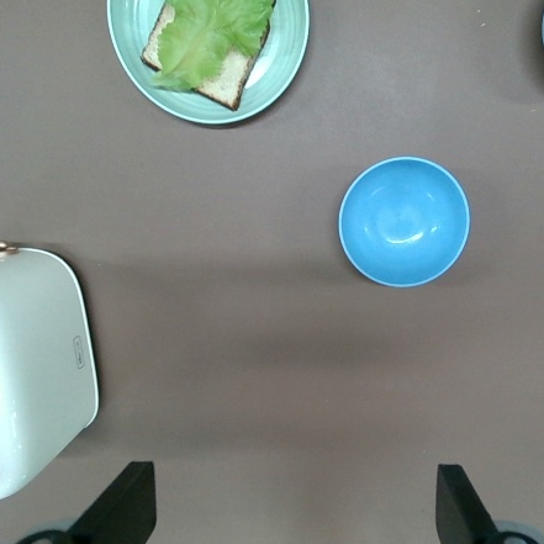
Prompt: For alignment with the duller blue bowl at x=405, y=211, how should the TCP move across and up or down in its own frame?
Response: 9.4 centimetres right / 12.1 centimetres up

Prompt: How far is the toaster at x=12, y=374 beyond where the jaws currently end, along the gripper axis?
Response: around 26.1 centimetres

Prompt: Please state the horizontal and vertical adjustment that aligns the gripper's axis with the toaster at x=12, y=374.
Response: 27.5 centimetres left / 3.3 centimetres down

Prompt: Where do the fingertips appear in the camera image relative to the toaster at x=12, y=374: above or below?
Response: below

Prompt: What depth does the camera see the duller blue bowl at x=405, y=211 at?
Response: around 52.6 centimetres

